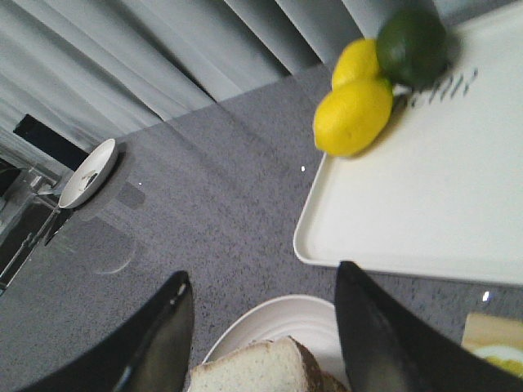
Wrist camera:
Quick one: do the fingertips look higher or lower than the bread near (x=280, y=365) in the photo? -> higher
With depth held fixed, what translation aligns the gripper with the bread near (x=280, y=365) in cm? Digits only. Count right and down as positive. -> [1.0, 13.1]
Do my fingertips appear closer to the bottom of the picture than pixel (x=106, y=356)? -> no
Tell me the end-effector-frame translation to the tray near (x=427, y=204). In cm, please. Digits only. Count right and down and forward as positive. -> [13.3, 5.9, 20.7]
